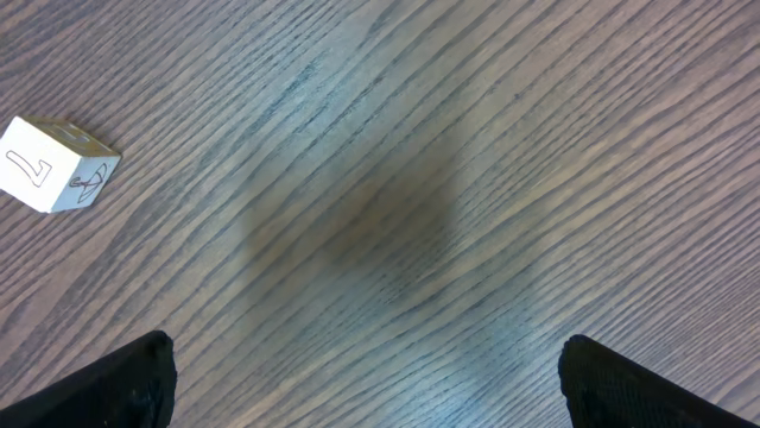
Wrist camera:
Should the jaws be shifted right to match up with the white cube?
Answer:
no
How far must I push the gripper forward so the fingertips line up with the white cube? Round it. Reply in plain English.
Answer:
The forward distance from the fingertips along the tool axis to the white cube is 3 inches.
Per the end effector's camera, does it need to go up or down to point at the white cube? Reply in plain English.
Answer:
Aiming the end effector at the white cube requires, in the camera image, a move up.
